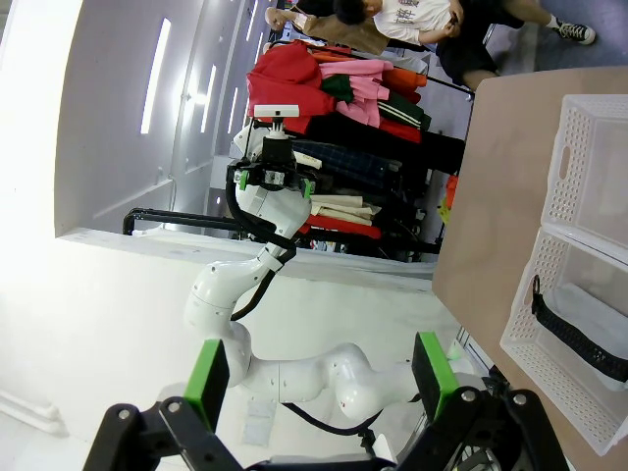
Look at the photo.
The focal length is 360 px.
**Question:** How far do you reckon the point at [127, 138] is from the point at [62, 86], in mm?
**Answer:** Straight line: 1025 millimeters.

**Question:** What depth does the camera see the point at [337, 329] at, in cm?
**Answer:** Around 194.7 centimeters.

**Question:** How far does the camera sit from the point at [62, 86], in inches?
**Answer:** Roughly 56.5 inches.

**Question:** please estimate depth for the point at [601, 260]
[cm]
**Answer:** Looks like 40.8 centimeters.

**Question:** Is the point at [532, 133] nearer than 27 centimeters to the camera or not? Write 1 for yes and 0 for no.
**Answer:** 0

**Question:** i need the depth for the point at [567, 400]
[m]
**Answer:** It's 0.375 meters away.

